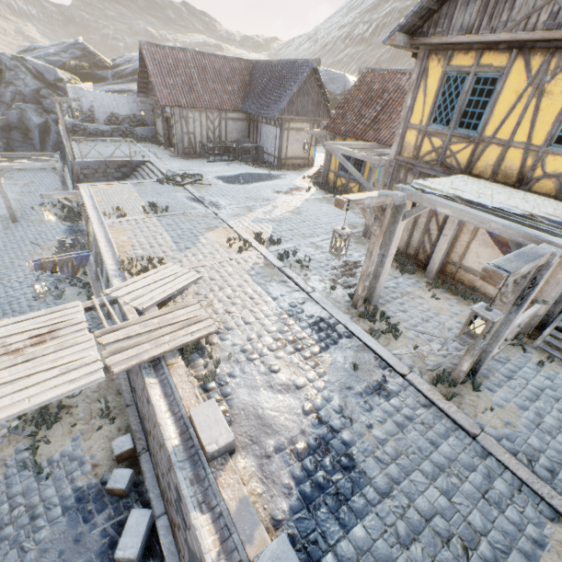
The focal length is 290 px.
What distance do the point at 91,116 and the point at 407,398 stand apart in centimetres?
2693

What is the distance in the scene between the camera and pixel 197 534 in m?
3.46

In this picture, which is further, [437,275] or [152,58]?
[152,58]

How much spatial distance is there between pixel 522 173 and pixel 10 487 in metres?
13.6

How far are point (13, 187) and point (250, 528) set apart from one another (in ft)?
90.7

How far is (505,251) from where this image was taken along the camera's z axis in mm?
7446

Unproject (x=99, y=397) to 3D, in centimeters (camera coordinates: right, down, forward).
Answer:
(-514, 332, 842)

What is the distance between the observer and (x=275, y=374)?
18.3 feet

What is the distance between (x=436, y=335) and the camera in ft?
22.7

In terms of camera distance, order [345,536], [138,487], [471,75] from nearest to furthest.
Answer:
[345,536] < [138,487] < [471,75]

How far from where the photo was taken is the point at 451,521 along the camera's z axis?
3854 mm

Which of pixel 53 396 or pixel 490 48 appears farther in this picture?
pixel 490 48

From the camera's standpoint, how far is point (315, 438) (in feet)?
15.2

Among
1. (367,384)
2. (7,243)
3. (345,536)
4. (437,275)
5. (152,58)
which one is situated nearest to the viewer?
(345,536)

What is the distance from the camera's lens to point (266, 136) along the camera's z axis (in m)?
20.2

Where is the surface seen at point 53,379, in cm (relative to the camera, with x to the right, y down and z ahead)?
(-368, 160, 482)

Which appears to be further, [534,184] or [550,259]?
[534,184]

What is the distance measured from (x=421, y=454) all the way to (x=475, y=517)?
0.90 metres

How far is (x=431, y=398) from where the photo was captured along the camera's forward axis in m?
5.38

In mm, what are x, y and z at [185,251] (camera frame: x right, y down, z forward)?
(-2977, -914, 9238)

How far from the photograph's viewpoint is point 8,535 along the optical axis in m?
5.82

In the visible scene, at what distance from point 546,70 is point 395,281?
5671mm

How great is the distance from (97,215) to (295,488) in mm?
10968
